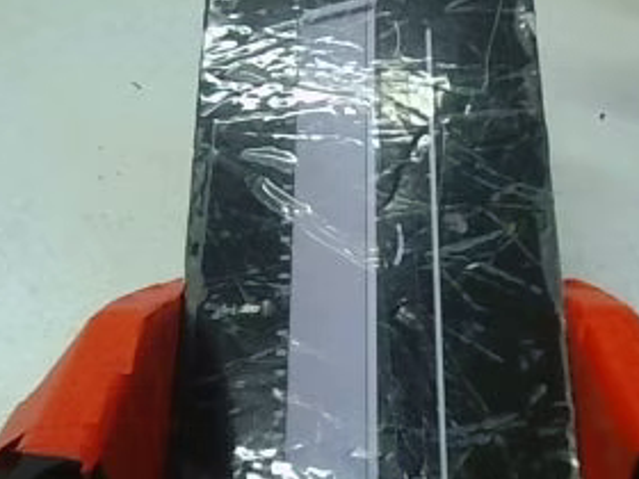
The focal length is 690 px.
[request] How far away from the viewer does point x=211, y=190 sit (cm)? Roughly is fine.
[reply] 12
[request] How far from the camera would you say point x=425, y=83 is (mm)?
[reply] 127
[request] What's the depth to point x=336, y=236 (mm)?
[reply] 116
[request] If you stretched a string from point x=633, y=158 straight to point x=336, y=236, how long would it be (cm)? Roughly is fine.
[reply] 9
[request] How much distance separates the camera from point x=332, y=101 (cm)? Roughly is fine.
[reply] 13
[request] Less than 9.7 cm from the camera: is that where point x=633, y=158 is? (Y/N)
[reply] N.
